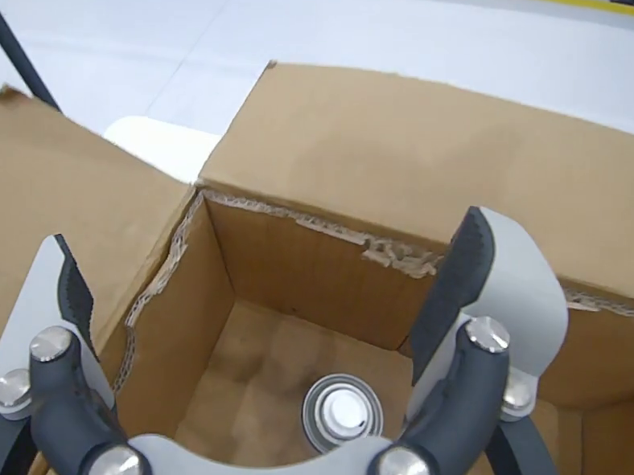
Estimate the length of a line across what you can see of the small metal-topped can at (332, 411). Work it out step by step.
Real size ≈ 4.4 cm
Edge pixels: (302, 422), (377, 396)
Size in pixels = √((377 − 302)² + (422 − 396)²) = 79 px
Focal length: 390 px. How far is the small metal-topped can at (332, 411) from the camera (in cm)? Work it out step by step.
Depth = focal length × real size / size in pixels = 390 × 4.4 / 79 = 21.7 cm
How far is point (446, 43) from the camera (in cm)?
155.1
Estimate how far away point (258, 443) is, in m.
0.294
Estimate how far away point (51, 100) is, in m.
0.617
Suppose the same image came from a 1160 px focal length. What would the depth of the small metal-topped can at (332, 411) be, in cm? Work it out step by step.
Depth = focal length × real size / size in pixels = 1160 × 4.4 / 79 = 64.6 cm
